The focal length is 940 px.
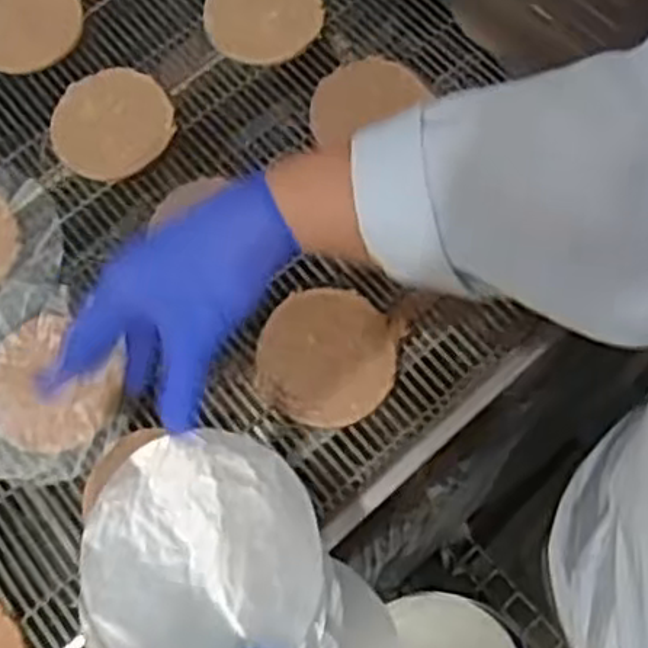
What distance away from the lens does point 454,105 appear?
438 mm

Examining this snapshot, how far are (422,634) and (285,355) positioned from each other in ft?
0.929

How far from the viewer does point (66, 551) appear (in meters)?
0.569

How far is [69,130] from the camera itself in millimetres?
654

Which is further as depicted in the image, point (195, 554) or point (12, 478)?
point (12, 478)

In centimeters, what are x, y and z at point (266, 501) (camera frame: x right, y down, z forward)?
(-2.9, 8.8, 48.2)

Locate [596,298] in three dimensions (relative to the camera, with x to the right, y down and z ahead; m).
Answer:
(0.126, -0.012, 0.434)

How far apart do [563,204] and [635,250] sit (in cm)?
4.0

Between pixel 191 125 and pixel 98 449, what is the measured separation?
0.753 feet

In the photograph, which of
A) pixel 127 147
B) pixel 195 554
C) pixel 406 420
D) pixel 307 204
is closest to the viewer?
pixel 307 204

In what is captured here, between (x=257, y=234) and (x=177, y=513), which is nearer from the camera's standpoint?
(x=257, y=234)

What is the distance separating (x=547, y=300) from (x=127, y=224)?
314mm

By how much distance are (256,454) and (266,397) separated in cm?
9.2

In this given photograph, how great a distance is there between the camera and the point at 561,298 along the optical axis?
437 mm

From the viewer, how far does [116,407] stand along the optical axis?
0.584m

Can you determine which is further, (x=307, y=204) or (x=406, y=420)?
(x=406, y=420)

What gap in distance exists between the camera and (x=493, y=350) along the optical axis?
0.588 m

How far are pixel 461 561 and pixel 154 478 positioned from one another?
43.5cm

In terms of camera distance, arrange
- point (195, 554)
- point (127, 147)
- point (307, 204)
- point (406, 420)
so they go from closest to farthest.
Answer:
point (307, 204) < point (195, 554) < point (406, 420) < point (127, 147)

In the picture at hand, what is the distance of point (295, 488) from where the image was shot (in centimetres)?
48.7

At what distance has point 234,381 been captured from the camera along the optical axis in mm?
579

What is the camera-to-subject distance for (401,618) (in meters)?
0.739

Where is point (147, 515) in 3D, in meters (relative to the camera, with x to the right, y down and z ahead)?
(-0.090, 0.097, 0.494)
